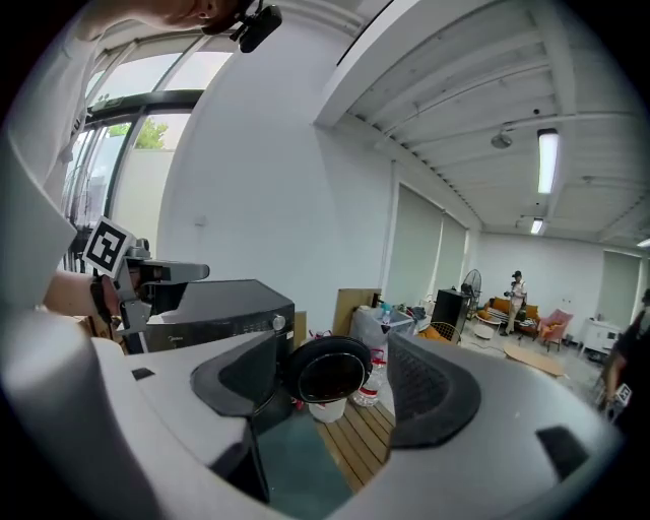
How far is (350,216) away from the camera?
160.2cm

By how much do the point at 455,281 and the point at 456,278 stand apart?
3.98 inches

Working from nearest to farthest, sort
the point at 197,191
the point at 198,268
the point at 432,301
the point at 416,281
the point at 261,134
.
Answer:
the point at 198,268 < the point at 197,191 < the point at 261,134 < the point at 416,281 < the point at 432,301

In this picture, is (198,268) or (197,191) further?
(197,191)

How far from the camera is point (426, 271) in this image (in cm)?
275.9

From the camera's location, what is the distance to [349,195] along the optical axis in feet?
5.14

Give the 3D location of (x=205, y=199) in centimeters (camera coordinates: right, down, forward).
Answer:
(-99.1, -47.8, 101.3)

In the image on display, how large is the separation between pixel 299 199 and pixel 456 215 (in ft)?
12.45

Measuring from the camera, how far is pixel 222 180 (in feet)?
3.44

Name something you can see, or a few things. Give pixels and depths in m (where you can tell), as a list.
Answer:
- machine [219, 305]: 0.541 m
- open door [327, 373]

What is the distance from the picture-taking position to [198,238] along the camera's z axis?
3.372 feet

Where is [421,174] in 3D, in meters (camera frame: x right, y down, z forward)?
(1.437, -1.267, 1.923)

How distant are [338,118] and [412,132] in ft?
3.08

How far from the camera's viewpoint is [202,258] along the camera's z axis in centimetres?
105.9

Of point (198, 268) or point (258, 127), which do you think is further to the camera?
point (258, 127)

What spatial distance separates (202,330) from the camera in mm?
388

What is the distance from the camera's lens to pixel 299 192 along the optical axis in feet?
4.38

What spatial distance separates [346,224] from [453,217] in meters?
3.31
